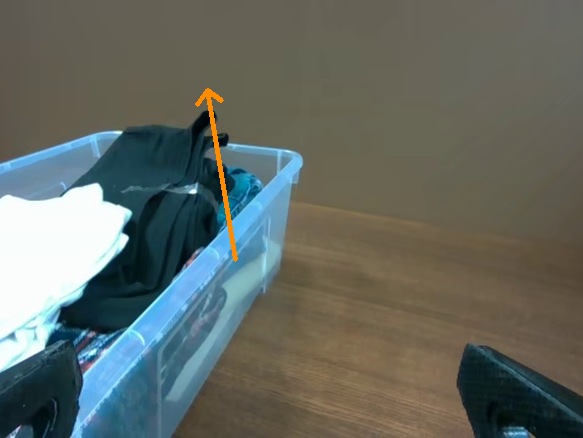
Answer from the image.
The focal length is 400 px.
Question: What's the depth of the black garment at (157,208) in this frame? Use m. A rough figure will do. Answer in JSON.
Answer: {"value_m": 0.32}

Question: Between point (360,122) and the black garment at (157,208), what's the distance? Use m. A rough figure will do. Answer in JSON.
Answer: {"value_m": 0.36}

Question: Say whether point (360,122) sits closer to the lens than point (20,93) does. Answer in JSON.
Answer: {"value": true}

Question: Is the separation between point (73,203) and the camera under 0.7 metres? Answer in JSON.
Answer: {"value": true}

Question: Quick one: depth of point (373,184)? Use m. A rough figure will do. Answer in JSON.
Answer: {"value_m": 0.62}

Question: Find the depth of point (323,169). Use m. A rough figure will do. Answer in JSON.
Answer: {"value_m": 0.63}

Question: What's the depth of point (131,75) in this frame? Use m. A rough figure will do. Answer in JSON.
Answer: {"value_m": 0.66}

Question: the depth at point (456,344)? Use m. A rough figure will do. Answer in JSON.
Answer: {"value_m": 0.37}

